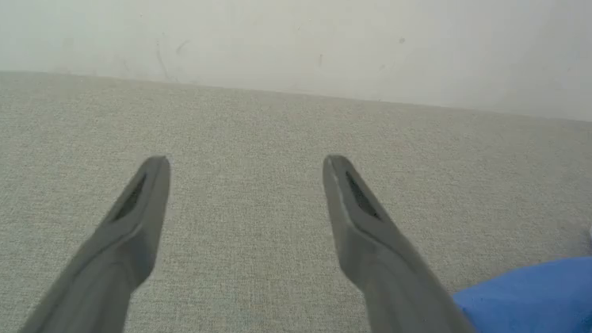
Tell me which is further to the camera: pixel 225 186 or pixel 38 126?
pixel 38 126

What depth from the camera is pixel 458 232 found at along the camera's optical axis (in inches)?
12.84

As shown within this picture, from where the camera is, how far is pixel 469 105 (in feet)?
2.360

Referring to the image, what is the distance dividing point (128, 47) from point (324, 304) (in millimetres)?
527

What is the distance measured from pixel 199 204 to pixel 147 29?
404mm

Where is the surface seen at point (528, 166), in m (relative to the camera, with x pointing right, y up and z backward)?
(0.246, 0.001, -0.431)

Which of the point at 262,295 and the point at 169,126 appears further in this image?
the point at 169,126

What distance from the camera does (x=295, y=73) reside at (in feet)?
2.140

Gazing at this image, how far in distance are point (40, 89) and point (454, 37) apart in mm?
607

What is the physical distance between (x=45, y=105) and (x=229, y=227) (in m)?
0.271

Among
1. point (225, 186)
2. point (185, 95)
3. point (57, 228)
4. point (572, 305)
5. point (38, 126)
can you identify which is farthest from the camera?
point (185, 95)

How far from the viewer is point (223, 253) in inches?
10.78

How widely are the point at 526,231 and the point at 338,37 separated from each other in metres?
0.401

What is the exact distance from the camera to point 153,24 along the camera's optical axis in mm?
579

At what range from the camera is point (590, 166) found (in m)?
0.454

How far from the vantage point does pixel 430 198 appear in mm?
355

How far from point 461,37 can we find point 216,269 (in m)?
0.565

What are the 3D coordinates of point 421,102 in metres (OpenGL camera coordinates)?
(0.222, 0.114, -0.708)

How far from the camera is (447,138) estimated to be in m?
0.454

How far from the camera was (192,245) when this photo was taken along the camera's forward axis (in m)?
0.275

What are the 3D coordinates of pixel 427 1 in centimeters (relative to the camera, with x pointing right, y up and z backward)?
(20.1, 25.1, -59.4)

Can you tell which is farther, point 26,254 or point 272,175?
point 272,175

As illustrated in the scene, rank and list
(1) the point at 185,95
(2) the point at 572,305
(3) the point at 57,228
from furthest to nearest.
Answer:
(1) the point at 185,95
(3) the point at 57,228
(2) the point at 572,305
